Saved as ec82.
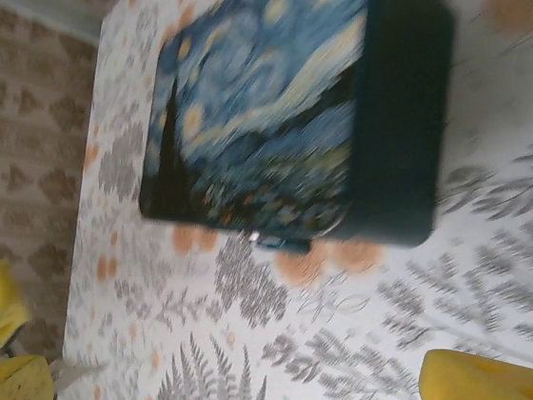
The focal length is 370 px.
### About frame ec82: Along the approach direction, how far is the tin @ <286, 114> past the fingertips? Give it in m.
0.093

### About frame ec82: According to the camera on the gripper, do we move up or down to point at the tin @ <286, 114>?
up

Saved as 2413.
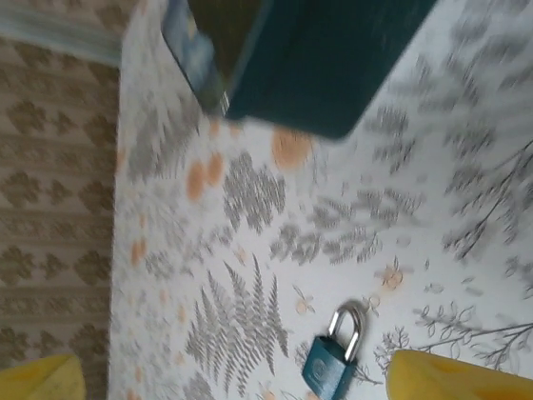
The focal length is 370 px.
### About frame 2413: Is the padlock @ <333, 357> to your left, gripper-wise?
No.

